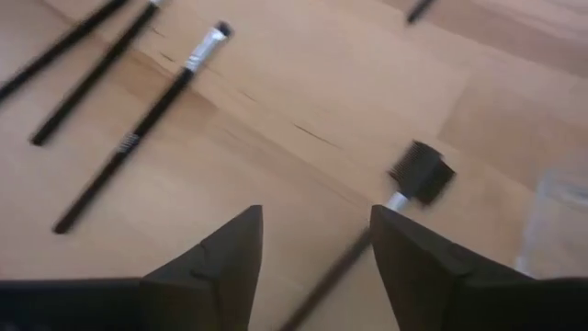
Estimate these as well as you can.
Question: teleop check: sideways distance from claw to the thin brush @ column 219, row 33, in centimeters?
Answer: Roughly 5.4 centimeters to the left for the thin brush @ column 219, row 33.

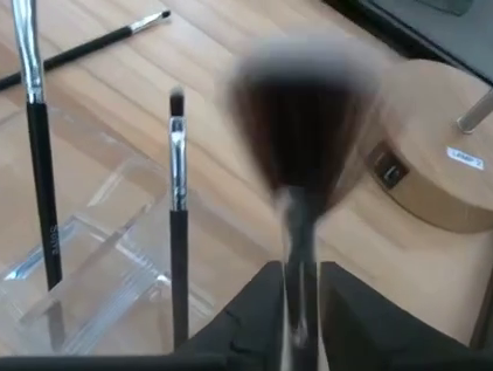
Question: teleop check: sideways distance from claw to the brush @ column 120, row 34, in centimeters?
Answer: Roughly 11.4 centimeters to the left for the brush @ column 120, row 34.

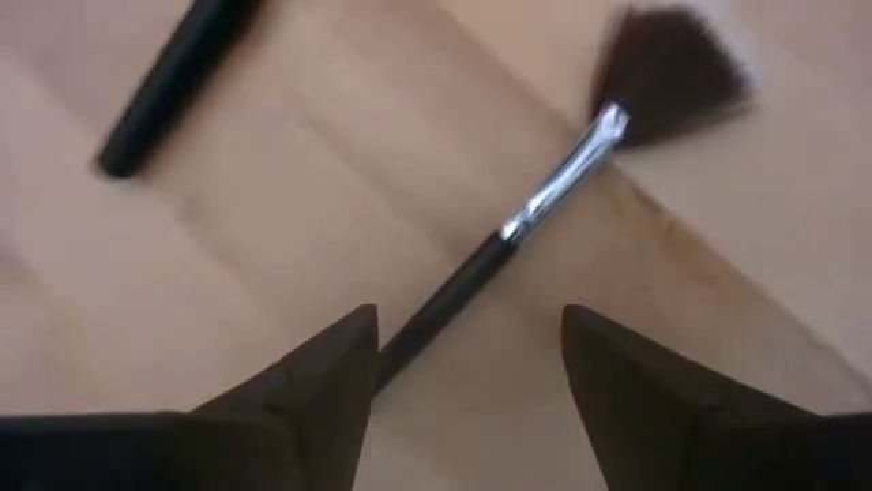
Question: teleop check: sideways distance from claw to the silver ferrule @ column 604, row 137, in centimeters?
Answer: Roughly 3.2 centimeters to the right for the silver ferrule @ column 604, row 137.

